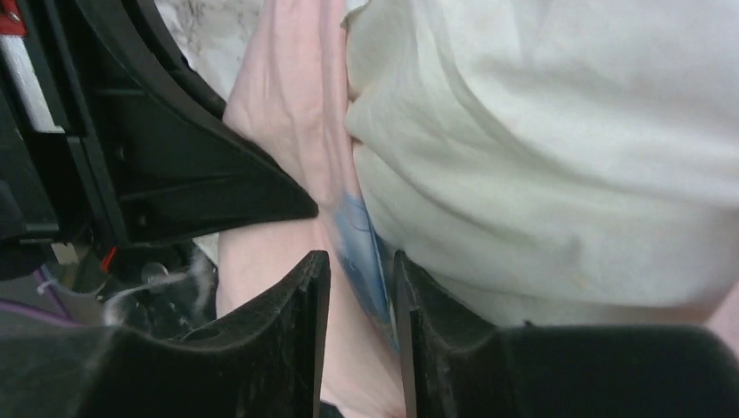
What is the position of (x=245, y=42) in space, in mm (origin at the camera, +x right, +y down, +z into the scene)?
(-99, -133, 308)

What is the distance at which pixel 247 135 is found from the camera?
16.9 centimetres

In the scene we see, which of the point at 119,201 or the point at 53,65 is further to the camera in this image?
the point at 119,201

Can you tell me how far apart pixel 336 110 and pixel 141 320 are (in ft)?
1.121

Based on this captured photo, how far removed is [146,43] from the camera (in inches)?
5.86

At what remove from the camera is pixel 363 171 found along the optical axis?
0.139m

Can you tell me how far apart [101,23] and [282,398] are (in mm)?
119

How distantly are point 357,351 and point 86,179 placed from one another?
0.124 metres

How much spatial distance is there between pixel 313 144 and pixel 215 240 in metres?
0.225

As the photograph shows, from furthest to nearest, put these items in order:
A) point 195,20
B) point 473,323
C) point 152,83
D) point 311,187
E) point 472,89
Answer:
point 195,20, point 311,187, point 152,83, point 472,89, point 473,323

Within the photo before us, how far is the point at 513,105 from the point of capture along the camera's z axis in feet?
0.330

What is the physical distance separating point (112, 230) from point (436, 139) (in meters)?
0.129

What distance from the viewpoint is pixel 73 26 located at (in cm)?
11.8

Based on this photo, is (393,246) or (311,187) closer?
(393,246)

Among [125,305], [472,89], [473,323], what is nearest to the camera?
[473,323]

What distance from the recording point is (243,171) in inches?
6.38

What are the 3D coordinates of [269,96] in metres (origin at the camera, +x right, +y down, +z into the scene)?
(-0.041, -0.046, 0.160)

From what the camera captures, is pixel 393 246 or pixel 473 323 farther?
pixel 393 246

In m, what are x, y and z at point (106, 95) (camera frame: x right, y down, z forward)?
(-0.090, -0.039, 0.133)

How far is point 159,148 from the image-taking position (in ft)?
0.492

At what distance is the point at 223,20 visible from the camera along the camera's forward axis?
1.017 feet

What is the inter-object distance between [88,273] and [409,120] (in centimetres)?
40.0

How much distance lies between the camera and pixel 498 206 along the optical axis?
11.0 centimetres
